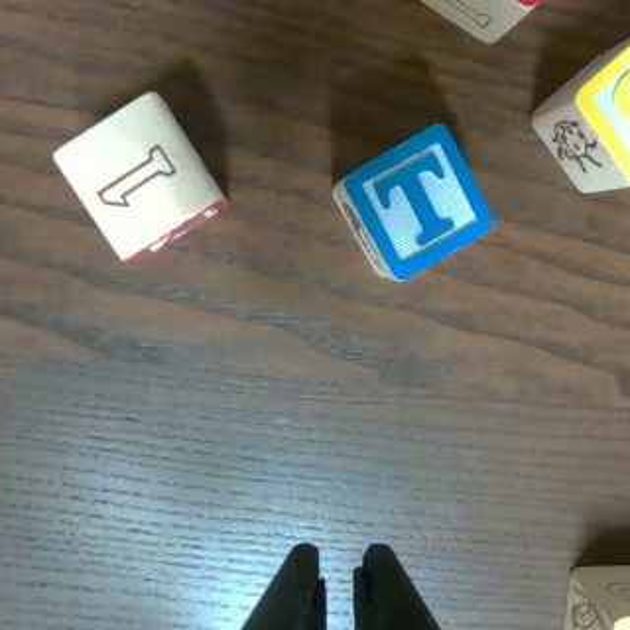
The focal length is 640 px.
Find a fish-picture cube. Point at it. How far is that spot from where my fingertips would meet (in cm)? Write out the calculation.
Where the fingertips would meet: at (328, 581), depth ≈ 9.5 cm
Fish-picture cube: at (412, 203), depth ≈ 16.2 cm
Forward = object depth - fingertip depth = 16.2 - 9.5 = 6.7 cm
Right of the fingertips ≈ 2.0 cm
Down from the fingertips ≈ -7.2 cm
Distance = sqrt(forward^2 + right^2 + down^2) = sqrt(6.7^2 + 2.0^2 + (-7.2)^2) = 10.0 cm
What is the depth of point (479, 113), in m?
0.19
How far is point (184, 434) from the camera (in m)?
0.20
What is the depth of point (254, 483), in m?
0.20
